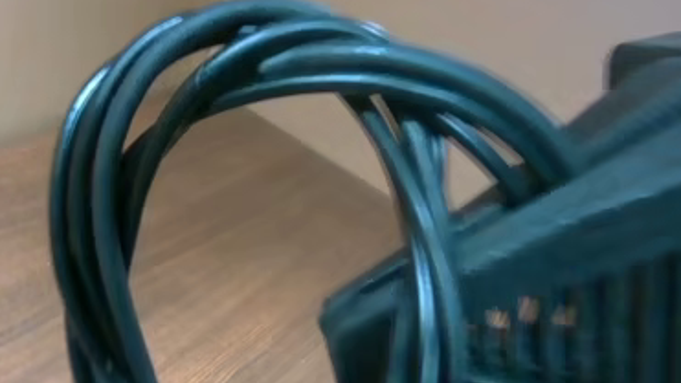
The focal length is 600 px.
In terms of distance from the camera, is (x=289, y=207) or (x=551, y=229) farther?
(x=289, y=207)

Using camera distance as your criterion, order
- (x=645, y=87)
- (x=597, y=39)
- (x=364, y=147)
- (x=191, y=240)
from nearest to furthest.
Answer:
1. (x=645, y=87)
2. (x=191, y=240)
3. (x=597, y=39)
4. (x=364, y=147)

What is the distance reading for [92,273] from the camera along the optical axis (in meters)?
0.078

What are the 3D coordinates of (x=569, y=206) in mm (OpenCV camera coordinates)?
(33, 2, 91)

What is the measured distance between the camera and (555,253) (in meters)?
0.091

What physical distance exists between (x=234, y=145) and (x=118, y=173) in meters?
0.760

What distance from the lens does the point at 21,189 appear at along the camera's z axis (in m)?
0.602

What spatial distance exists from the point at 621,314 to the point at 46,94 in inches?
28.37

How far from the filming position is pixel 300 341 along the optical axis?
57.5cm

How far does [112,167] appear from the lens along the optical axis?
78 millimetres

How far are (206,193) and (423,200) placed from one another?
649 millimetres

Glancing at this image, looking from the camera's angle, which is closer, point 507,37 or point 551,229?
point 551,229

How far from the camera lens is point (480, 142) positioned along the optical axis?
0.314 feet

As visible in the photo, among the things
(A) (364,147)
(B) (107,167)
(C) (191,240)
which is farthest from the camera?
(A) (364,147)

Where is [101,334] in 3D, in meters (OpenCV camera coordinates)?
(-0.034, 0.020, 0.079)

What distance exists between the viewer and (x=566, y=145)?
9.9cm

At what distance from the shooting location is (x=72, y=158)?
0.255ft

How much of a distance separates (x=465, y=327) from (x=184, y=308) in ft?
1.640

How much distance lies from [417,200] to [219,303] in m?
0.514

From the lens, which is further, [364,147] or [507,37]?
[364,147]

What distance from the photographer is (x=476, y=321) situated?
95 mm

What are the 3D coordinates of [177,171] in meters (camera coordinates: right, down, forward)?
(-0.205, -0.025, 0.731)

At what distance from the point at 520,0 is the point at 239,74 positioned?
0.693 metres
